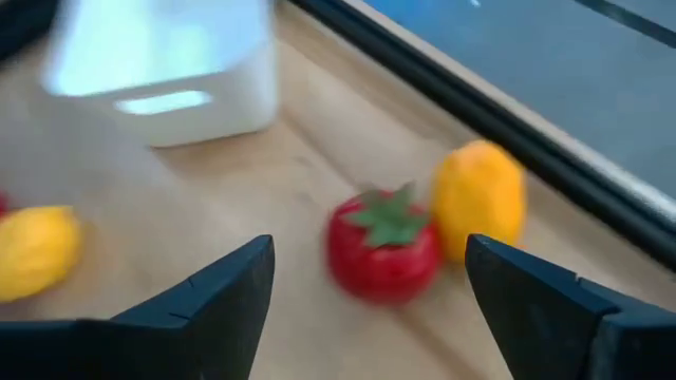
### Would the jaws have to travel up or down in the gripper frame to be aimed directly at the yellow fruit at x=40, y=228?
down

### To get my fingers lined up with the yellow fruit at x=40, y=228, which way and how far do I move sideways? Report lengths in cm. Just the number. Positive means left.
21.9

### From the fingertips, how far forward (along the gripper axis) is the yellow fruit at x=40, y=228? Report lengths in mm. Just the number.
112

